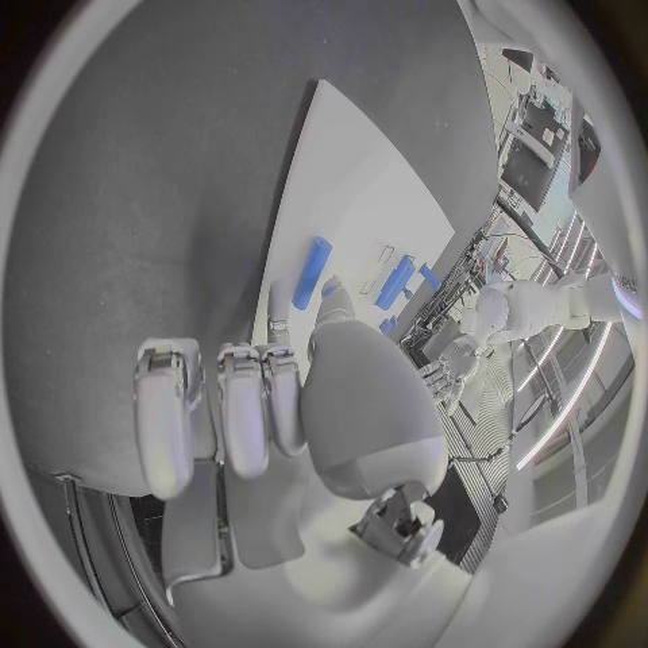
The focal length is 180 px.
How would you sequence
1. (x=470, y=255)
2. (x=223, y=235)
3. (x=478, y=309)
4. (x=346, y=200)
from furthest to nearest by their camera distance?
(x=470, y=255), (x=478, y=309), (x=346, y=200), (x=223, y=235)

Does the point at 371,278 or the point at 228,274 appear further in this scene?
the point at 371,278

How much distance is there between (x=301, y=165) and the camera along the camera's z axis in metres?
0.095

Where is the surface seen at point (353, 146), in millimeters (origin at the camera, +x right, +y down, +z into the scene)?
(24, -98, 103)

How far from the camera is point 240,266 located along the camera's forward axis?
12.1 centimetres

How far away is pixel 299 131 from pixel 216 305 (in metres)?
0.112

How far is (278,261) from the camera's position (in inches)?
5.23

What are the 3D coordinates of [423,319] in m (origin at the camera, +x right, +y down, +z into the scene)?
(0.471, -0.015, 0.742)

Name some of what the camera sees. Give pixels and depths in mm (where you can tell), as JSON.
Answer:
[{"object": "black desk", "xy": [161, 201]}, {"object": "blue pin", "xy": [312, 272], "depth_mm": 138}, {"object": "white task board", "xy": [358, 191], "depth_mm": 130}]

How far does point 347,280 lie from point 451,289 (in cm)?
70.9

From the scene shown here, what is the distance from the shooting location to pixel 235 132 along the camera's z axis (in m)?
0.067

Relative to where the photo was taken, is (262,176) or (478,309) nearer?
(262,176)

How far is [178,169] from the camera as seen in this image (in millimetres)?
61

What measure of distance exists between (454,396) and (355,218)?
36.4cm

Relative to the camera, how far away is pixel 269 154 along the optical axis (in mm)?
84

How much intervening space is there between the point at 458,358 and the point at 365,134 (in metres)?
0.421

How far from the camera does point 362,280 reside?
21.3 cm

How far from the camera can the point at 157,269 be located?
3.23 inches
